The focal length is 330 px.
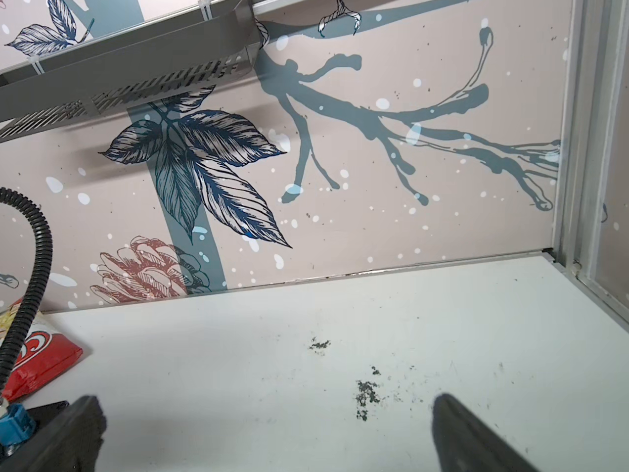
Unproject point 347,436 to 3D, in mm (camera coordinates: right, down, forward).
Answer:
(29, 186, 351)

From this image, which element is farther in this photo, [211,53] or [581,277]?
[581,277]

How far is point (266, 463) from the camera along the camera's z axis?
1.100 ft

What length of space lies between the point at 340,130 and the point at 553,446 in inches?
16.35

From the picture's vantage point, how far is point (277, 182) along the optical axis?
0.57m

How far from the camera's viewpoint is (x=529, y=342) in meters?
0.42

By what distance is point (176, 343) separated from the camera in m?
0.50

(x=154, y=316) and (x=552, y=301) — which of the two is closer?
(x=552, y=301)

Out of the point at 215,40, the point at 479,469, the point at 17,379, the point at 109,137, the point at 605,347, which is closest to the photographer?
the point at 479,469

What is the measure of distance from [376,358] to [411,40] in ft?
1.32

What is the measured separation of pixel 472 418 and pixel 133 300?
0.72 metres

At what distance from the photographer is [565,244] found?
57.2 centimetres

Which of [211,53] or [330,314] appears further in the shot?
[330,314]

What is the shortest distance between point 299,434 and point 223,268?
349mm

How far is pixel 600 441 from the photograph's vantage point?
32.6 cm

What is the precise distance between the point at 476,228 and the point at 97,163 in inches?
26.26

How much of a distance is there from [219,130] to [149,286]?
34.6 centimetres

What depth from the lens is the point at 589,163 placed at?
50.8cm

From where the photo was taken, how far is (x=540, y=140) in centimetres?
52.7

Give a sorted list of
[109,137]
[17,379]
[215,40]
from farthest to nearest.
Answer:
[109,137] → [17,379] → [215,40]

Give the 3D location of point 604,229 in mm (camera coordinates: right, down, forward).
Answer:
(395, -11, 528)

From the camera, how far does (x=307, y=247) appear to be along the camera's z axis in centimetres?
61.4

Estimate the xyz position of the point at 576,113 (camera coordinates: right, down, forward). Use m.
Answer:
(0.341, -0.154, 0.492)
